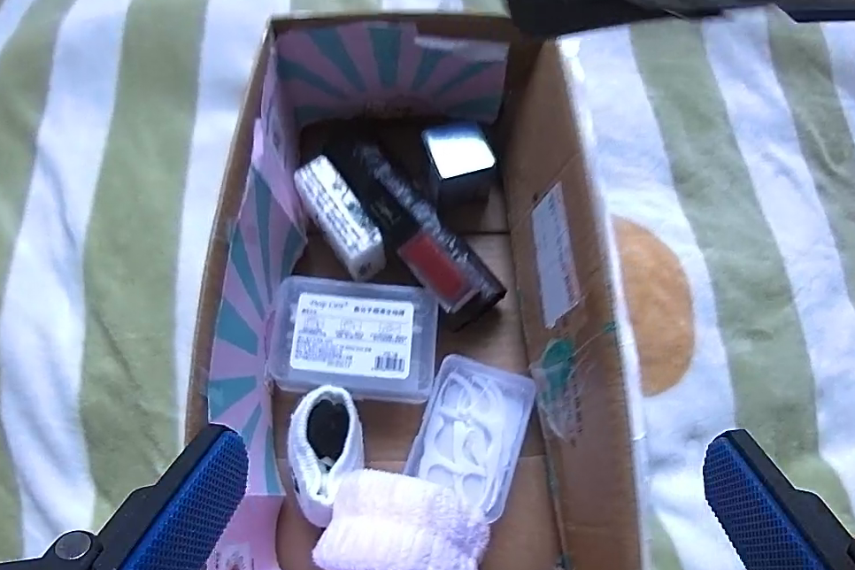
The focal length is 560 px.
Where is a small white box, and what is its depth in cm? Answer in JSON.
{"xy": [341, 216], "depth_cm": 30.8}
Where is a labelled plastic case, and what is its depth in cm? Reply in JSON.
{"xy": [354, 327], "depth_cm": 30.5}
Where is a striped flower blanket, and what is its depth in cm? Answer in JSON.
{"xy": [35, 179], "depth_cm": 32.7}
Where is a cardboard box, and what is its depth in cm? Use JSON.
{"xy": [571, 232], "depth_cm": 28.1}
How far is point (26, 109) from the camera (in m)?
0.338
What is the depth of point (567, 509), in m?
0.276
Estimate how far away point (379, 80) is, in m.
0.349
